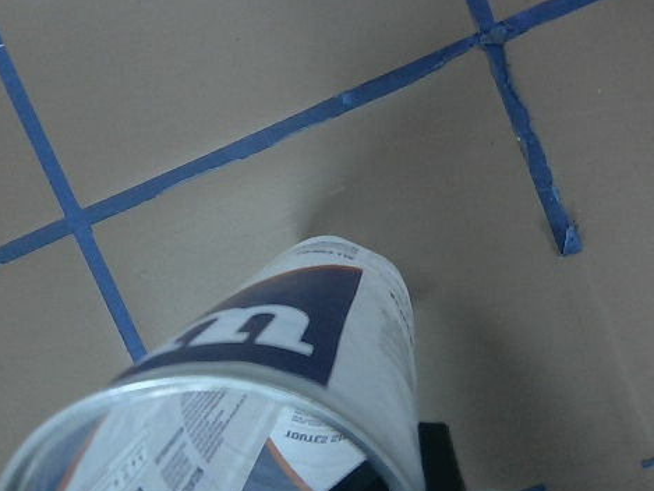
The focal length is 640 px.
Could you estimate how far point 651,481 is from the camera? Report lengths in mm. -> Point 651,481 appears at a camera distance of 346 mm.
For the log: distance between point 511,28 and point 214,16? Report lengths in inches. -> The direct distance between point 511,28 and point 214,16 works out to 6.0 in.
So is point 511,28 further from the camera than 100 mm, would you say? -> yes
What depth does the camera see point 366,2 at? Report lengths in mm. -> The camera sees point 366,2 at a depth of 325 mm.
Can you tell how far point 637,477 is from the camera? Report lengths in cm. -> The z-distance from the camera to point 637,477 is 34.7 cm.
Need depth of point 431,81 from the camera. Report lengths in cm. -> In this image, the depth of point 431,81 is roughly 32.7 cm.
